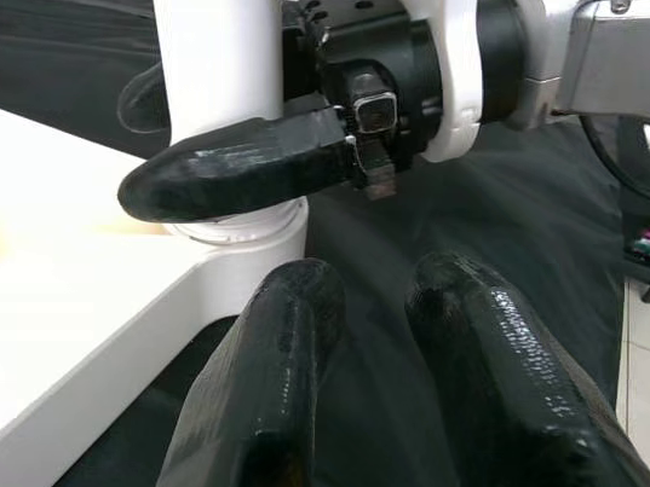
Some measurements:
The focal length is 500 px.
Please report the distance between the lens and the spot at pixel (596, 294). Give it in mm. ~224 mm
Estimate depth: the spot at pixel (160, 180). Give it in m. ~0.133 m
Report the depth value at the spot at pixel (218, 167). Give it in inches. ~5.2 in
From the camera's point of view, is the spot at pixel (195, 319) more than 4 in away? Yes
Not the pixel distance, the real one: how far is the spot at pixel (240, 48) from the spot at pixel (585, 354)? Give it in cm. ~17.6 cm
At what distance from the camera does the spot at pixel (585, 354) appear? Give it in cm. ~19.9 cm
